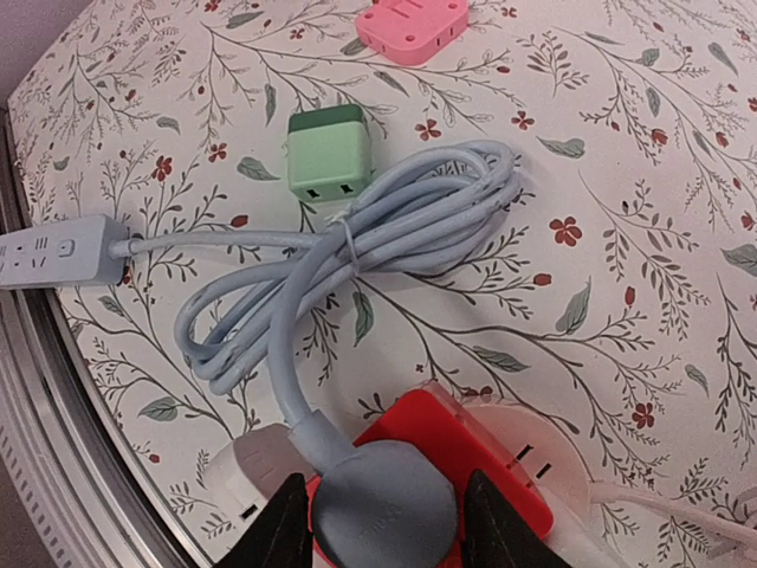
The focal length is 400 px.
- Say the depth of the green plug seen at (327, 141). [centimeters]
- approx. 19.3 cm
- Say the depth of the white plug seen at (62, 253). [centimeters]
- approx. 21.1 cm
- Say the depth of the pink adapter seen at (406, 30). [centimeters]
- approx. 21.2 cm
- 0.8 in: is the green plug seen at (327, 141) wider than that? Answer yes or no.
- yes
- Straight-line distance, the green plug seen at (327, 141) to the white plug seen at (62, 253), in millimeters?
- approx. 193 mm
